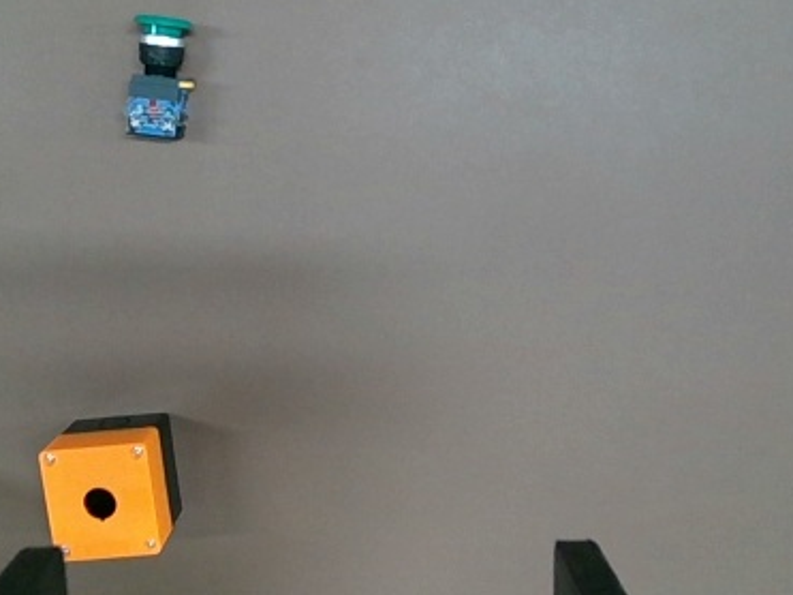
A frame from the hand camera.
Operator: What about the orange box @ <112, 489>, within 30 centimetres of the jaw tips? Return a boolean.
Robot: False
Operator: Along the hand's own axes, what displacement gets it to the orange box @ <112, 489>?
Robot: Left 15.2 centimetres, down 13.5 centimetres and forward 36.4 centimetres
